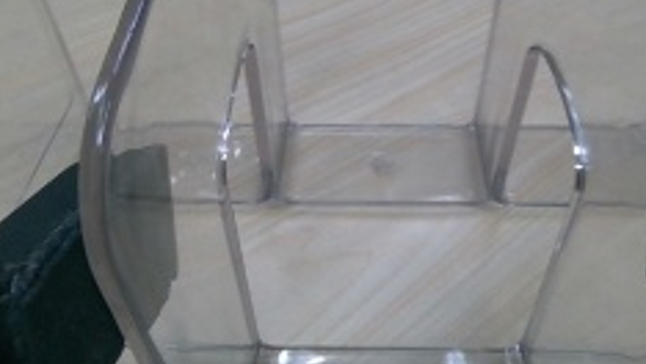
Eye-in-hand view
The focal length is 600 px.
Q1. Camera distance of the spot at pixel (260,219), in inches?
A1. 8.7 inches

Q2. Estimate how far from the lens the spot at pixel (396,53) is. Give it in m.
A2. 0.282 metres

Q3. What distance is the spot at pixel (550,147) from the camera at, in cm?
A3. 23.3 centimetres

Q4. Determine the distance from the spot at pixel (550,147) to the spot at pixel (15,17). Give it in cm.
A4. 27.5 centimetres

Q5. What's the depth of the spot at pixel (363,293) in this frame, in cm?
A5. 19.8 centimetres

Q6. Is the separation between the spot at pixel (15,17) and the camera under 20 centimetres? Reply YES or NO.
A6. NO

